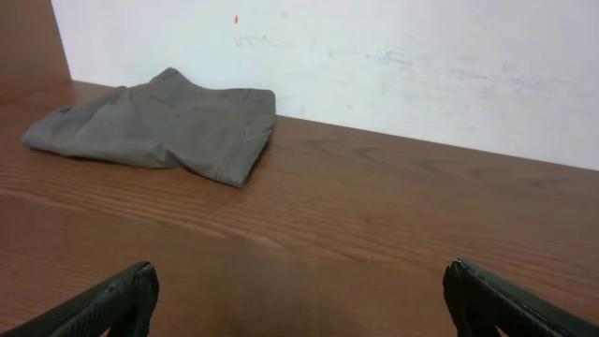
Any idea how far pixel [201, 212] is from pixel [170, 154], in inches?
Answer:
4.2 in
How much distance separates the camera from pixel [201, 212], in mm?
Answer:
349 mm
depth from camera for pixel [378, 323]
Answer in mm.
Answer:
263 mm
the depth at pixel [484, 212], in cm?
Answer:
42.2 cm
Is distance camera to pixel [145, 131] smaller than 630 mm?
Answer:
yes
